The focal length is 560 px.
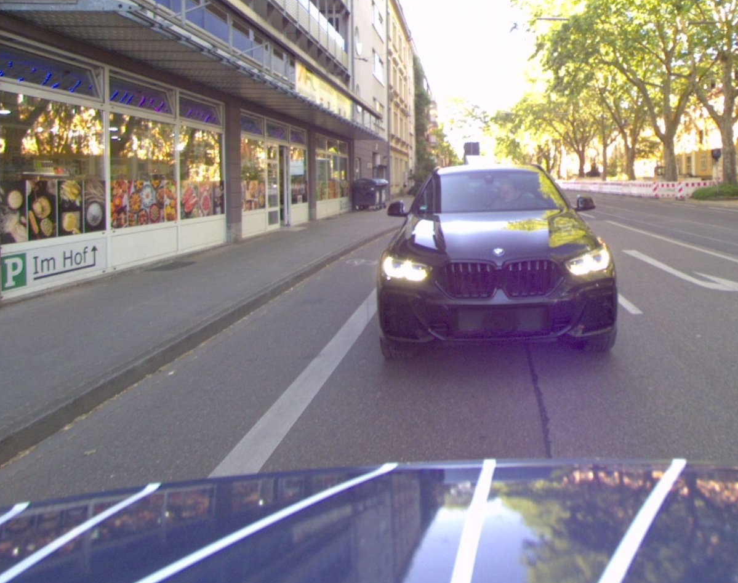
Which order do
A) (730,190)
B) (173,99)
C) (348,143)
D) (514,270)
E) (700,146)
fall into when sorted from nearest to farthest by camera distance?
1. (514,270)
2. (173,99)
3. (348,143)
4. (730,190)
5. (700,146)

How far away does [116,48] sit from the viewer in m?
7.29

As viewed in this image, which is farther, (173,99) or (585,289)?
(173,99)

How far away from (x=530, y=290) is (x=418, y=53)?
55.4 m

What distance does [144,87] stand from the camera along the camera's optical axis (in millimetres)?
9468

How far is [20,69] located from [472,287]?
7.03m

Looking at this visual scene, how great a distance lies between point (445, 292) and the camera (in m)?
4.24

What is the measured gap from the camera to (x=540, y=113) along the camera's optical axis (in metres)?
65.9

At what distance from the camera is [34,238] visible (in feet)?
25.0

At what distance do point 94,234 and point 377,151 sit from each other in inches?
952

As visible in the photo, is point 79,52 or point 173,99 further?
point 173,99

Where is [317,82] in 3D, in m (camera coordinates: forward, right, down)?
(14.07, -1.23, -5.25)

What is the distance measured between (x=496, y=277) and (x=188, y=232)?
8379mm

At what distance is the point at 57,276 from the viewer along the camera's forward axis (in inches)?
318

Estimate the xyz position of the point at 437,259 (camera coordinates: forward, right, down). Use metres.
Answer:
(4.30, 0.56, -0.24)

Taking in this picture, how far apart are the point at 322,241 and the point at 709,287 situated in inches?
362

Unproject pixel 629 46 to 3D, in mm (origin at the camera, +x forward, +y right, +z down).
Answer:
(26928, 14372, -13236)

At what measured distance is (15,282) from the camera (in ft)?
24.3

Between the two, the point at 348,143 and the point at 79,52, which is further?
the point at 348,143

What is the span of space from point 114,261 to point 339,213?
1431 centimetres

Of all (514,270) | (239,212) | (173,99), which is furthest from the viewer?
(239,212)

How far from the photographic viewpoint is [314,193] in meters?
18.9

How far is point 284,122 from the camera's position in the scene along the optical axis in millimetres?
15704
